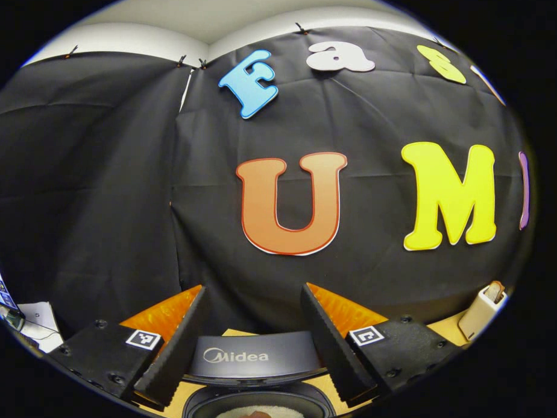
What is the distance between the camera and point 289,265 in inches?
18.84

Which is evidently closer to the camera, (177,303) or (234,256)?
(177,303)

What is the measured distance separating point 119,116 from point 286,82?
1.988ft

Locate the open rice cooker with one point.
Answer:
(257,378)

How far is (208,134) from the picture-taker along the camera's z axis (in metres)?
0.586

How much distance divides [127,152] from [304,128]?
1.963 ft

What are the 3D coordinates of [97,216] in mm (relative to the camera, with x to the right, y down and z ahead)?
(-589, 26, 420)

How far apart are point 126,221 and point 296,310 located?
0.629 m

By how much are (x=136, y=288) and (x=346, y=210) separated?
735 mm

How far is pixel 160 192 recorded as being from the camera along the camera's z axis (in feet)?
1.886

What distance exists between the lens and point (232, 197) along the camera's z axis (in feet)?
1.776

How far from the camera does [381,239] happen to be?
15.95 inches

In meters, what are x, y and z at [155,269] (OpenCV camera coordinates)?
(-0.424, 0.244, 0.541)

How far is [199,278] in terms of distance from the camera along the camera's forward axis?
0.599 meters

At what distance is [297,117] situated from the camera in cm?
48.9

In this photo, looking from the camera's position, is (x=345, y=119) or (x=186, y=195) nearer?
(x=345, y=119)

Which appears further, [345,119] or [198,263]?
[198,263]

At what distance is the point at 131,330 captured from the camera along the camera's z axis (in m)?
0.055
